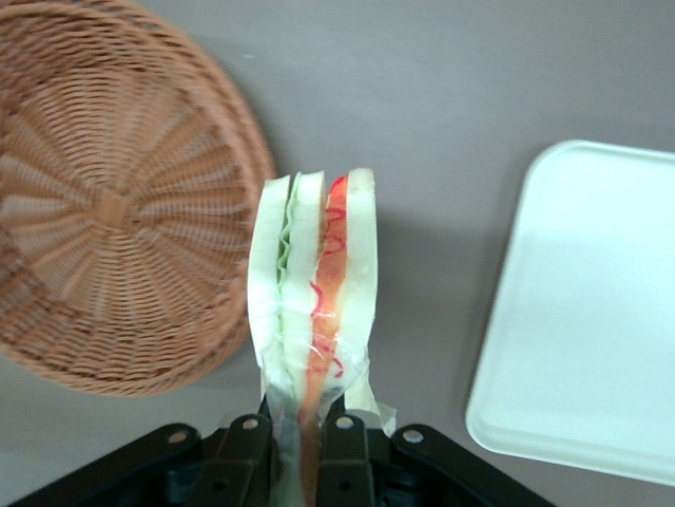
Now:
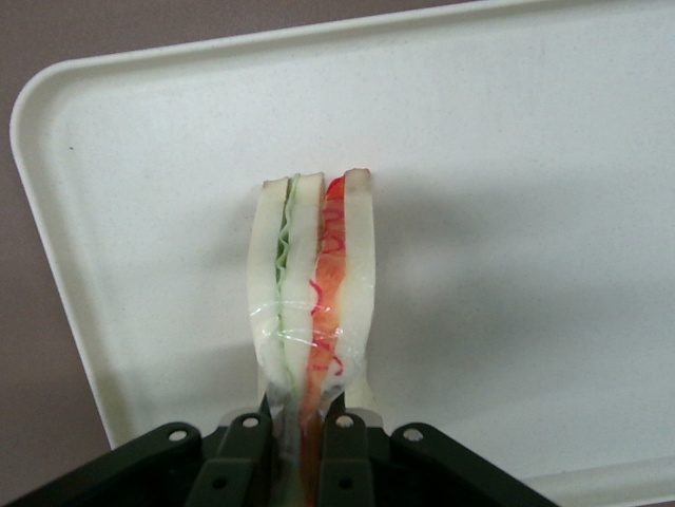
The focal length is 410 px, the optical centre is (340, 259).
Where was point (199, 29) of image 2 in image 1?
[652, 136]
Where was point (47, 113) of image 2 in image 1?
[547, 157]
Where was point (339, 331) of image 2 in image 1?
moved
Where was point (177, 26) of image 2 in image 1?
[640, 131]
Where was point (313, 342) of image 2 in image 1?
moved
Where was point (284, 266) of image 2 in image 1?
moved
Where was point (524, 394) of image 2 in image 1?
out of view
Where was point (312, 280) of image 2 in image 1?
moved
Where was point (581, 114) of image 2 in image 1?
out of view
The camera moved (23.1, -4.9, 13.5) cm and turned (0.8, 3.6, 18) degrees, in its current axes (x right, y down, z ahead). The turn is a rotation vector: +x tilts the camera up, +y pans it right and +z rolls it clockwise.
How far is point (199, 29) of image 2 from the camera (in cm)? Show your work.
Same point in image 1: (652, 136)
Lens distortion: small
With the camera's turn undone = (652, 136) rotated by (-0.8, -3.6, -18) degrees = (563, 65)
Shift in x = 563 - 199 = 364 px
Pixels from centre = 563 - 340 = 223 px
Depth = (focal length * move right - pixels from centre * move ahead) / shift = (410 * 23.1 - 223 * 13.5) / 364 = (9471 - 3010.5) / 364 = 6460.5 / 364 = 17.7 cm
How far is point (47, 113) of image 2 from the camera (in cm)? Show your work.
Same point in image 1: (547, 157)
Lens distortion: small
With the camera's turn undone = (547, 157) rotated by (-0.8, -3.6, -18) degrees = (476, 112)
Shift in x = 476 - 47 = 429 px
Pixels from centre = 476 - 340 = 136 px
Depth = (focal length * move right - pixels from centre * move ahead) / shift = (410 * 23.1 - 136 * 13.5) / 429 = (9471 - 1836) / 429 = 7635 / 429 = 17.8 cm
